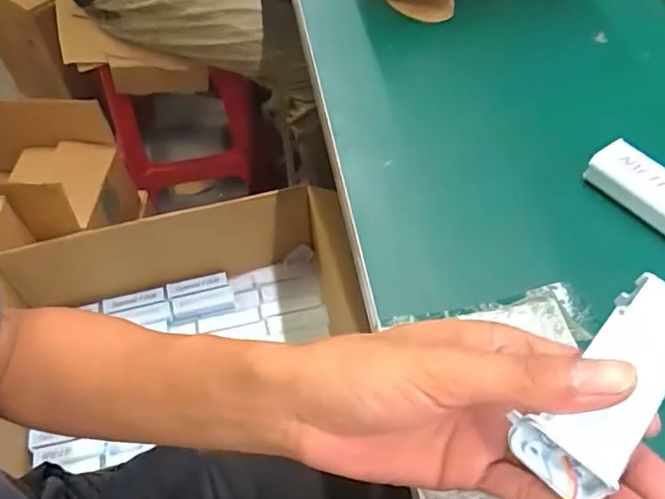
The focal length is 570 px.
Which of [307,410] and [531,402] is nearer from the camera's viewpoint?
[531,402]

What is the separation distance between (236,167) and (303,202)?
1.565 feet

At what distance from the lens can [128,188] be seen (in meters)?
1.14

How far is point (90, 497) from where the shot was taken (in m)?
0.50

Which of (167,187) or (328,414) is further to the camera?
(167,187)

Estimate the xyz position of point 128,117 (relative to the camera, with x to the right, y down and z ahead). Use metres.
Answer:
(-0.424, -0.273, 1.188)

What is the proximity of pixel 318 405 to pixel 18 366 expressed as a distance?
210 millimetres

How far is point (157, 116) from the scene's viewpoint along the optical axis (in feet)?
5.31

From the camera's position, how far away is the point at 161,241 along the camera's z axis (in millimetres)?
894

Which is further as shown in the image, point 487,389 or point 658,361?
point 658,361

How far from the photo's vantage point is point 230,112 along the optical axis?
142.8cm

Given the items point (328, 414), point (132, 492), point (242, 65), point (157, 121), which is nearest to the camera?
point (328, 414)

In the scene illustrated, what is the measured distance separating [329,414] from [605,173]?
0.994 feet

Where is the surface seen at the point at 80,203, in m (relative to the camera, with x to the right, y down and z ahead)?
(-0.512, -0.092, 1.147)

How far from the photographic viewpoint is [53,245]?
33.36 inches

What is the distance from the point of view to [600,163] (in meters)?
0.43

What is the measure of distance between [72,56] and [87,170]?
20.9cm

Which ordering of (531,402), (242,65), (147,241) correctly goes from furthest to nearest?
(242,65)
(147,241)
(531,402)

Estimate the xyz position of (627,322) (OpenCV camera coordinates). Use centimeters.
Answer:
(12.1, 3.1, 24.2)

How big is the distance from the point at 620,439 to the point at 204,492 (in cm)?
42.7

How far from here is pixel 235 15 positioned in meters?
0.94

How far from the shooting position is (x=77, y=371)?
1.052 feet
